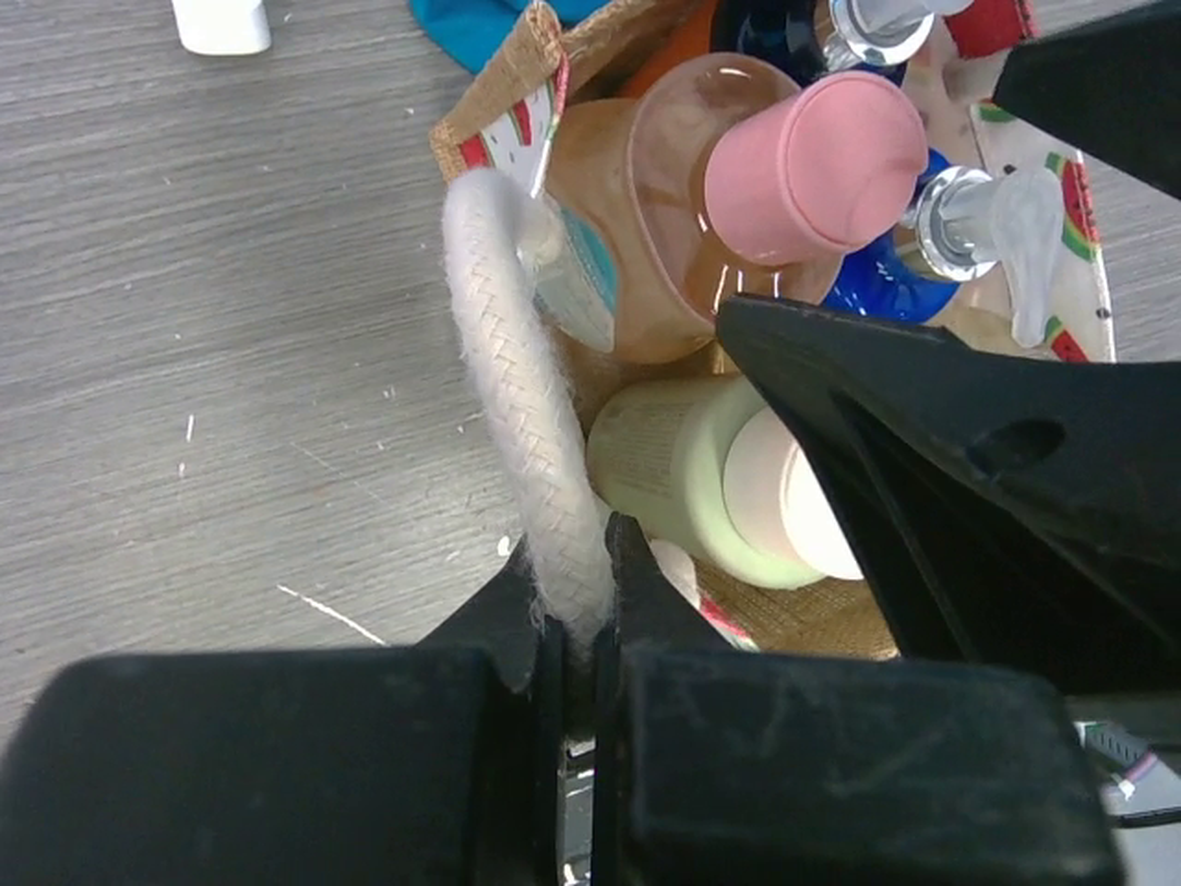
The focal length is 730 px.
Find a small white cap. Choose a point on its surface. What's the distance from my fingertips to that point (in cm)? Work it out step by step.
Where the fingertips would meet: at (580, 528), depth ≈ 14.9 cm
Small white cap: at (211, 26), depth ≈ 24.5 cm
Forward = object depth - fingertip depth = 24.5 - 14.9 = 9.6 cm
Right of the fingertips ≈ -12.8 cm
Down from the fingertips ≈ -16.1 cm
Total distance = √(forward² + right² + down²) = √(9.6² + (-12.8)² + (-16.1)²) = 22.7 cm
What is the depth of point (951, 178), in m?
0.17
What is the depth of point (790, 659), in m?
0.04
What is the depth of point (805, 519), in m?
0.18
